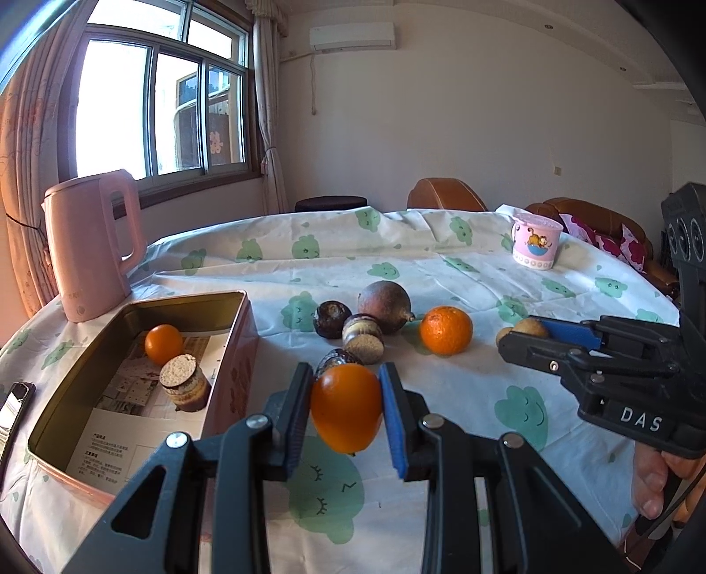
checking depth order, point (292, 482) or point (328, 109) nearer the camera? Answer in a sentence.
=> Point (292, 482) is nearer.
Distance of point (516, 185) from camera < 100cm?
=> no
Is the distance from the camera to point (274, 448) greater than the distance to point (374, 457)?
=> no
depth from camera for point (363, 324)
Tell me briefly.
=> Looks like 21.1cm.
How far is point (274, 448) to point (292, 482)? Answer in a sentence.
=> The distance is about 7.9cm.
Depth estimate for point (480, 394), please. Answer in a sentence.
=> That's 17.6cm.
